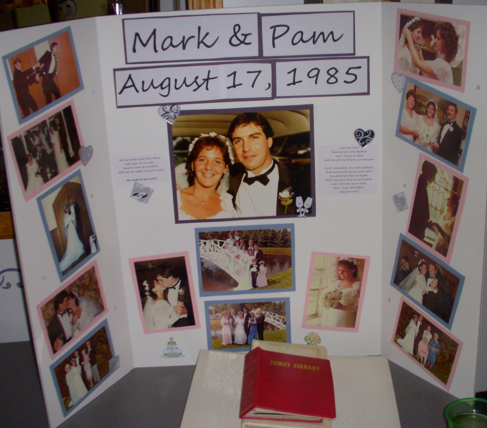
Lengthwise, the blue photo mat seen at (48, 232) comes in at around 16.1 cm.
